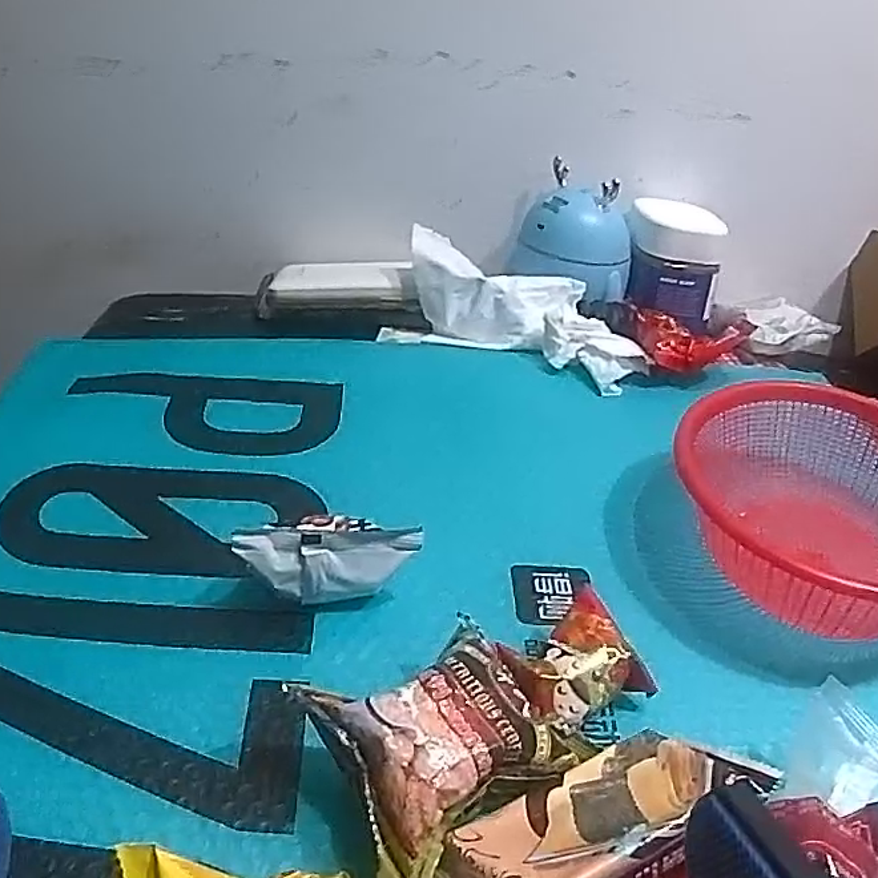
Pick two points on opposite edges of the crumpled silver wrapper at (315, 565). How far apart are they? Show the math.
Actual size: about 6.5 cm
Endpoints: (244, 562), (399, 570)
Apparent size = sqrt((399 - 244)^2 + (570 - 562)^2) = 155 px
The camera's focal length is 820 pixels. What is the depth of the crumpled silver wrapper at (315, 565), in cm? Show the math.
Depth = focal length * actual size / apparent size = 820 * 6.5 / 155 = 34.4 cm
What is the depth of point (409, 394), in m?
0.496
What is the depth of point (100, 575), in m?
0.371
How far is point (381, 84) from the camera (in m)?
0.528
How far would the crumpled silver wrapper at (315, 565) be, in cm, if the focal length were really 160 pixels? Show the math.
Depth = focal length * actual size / apparent size = 160 * 6.5 / 155 = 6.7 cm
